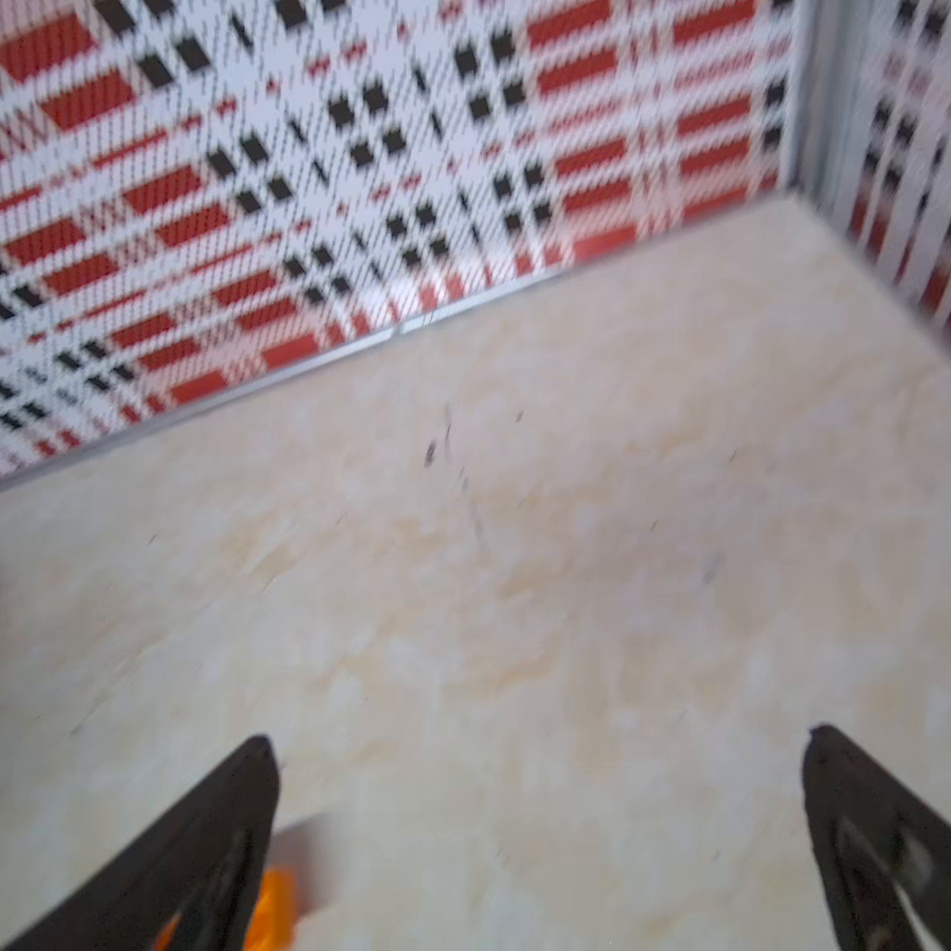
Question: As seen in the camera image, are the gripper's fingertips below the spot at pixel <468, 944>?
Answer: no

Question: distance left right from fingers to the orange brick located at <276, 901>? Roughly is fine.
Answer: 13 centimetres to the left

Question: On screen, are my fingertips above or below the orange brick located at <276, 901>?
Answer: above

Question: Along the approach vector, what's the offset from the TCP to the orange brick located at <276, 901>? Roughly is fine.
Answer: 9 centimetres

